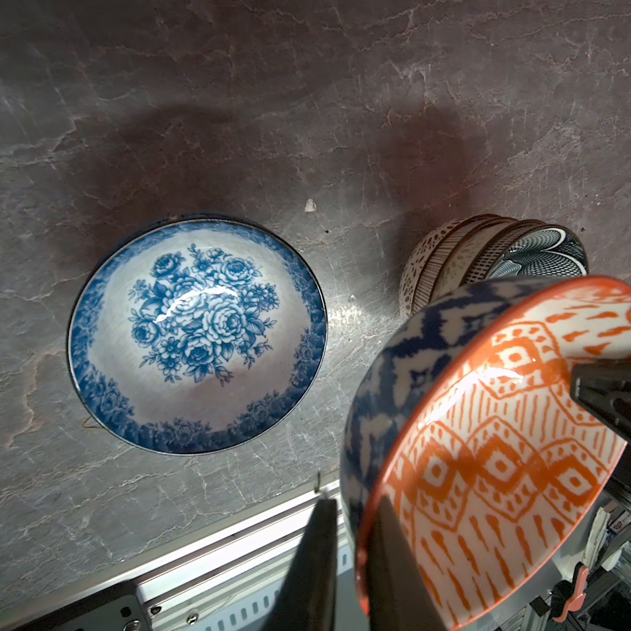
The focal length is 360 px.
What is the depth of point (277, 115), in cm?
22.0
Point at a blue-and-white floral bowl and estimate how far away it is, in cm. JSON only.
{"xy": [196, 325], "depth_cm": 21.7}
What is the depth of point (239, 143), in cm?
21.6
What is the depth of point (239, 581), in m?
0.330
